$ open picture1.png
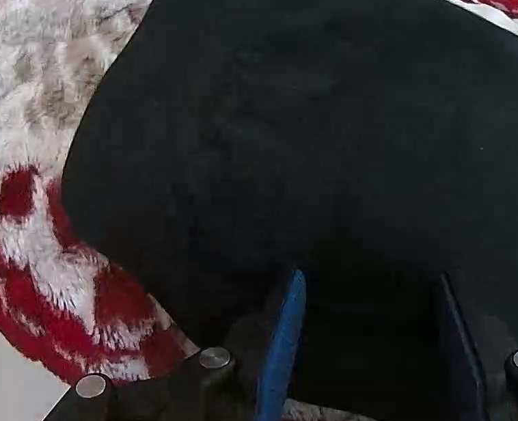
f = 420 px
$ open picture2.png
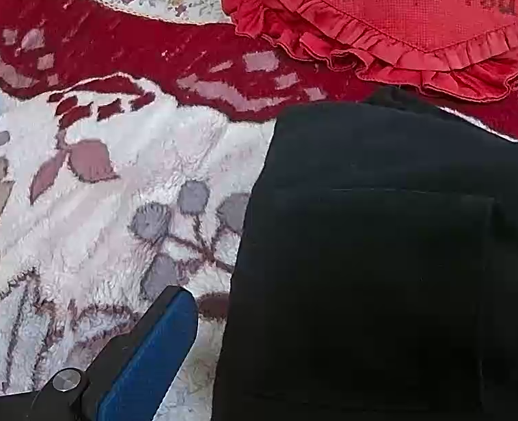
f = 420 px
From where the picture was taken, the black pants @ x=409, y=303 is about 14.0 centimetres away.
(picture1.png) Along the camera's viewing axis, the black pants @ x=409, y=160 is 11.6 centimetres out.
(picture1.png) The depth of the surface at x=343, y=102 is 12.1 centimetres.
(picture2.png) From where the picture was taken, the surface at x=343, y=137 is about 18.4 centimetres away.
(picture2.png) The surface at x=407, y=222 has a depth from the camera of 15.2 centimetres.
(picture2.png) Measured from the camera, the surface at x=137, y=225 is 21.6 centimetres away.
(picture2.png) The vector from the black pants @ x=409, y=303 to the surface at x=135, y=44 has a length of 33.7 centimetres.
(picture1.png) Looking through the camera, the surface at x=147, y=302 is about 14.4 centimetres away.
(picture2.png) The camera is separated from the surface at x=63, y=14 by 37.6 centimetres.
